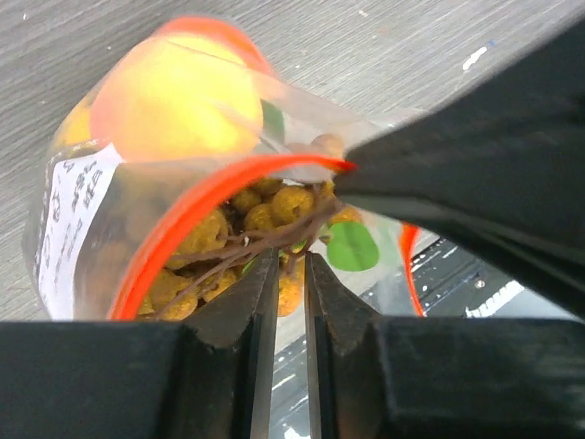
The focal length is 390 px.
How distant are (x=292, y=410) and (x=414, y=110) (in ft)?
1.081

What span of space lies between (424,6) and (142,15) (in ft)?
0.823

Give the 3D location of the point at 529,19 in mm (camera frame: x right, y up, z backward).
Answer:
(249, 210, -401)

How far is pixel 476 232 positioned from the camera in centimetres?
9.0

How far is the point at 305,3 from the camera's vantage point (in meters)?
0.324

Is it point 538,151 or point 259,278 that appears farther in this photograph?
point 259,278

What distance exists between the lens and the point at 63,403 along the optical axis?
0.102 feet

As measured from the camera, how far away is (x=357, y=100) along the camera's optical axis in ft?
1.178

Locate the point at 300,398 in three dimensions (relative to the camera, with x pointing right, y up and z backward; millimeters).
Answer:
(8, -187, -411)

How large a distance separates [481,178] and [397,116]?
0.334 meters

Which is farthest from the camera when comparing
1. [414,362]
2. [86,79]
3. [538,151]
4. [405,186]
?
[86,79]

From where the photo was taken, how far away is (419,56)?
1.212 ft

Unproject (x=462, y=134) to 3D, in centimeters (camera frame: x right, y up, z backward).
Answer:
(3.0, 1.5, -6.8)

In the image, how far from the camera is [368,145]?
9.4cm

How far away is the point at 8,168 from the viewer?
0.928ft

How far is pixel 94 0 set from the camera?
27.7cm

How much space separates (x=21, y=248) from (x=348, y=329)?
0.306 meters

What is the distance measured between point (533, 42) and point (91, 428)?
50.9 centimetres

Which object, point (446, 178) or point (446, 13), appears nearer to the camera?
point (446, 178)

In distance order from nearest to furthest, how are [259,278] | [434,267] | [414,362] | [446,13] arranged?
[414,362] → [259,278] → [446,13] → [434,267]

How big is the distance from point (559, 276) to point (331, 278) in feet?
0.182

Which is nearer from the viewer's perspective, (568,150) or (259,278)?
(568,150)

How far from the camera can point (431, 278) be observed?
0.433 m
